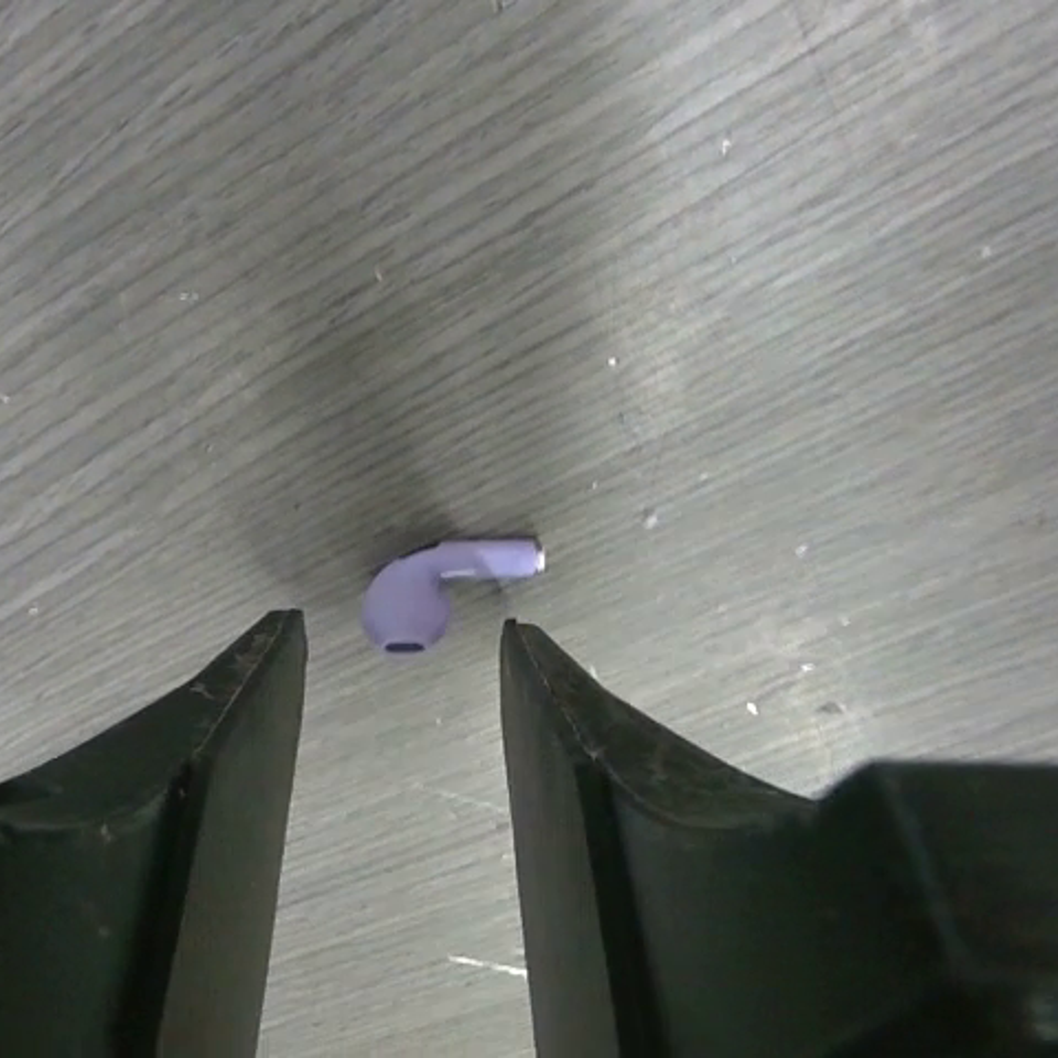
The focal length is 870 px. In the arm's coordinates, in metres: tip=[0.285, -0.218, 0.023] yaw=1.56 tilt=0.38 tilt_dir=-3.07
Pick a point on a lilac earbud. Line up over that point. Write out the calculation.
Lilac earbud: at (406, 605)
Going straight down, the gripper lands at: (397, 626)
Gap right in the image ~ 0.001 m
Gap up in the image ~ 0.003 m
Image right, in the arm's axes = (cos(yaw), sin(yaw)) = (cos(1.56), sin(1.56)) = (0.011, 1.000)
Image up, in the arm's axes = (-sin(yaw), cos(yaw)) = (-1.000, 0.011)
Move = gap right * image right + gap up * image up = 0.001 * (0.011, 1.000) + 0.003 * (-1.000, 0.011) = (-0.003, 0.001) m
Target = tip + move = (0.285, -0.218) + (-0.003, 0.001) = (0.282, -0.217) m
Length of the move = sqrt((-0.003)**2 + 0.001**2) = 0.003 m
Already lined up (within 0.02 m)? 0.003 < 0.02, so yes
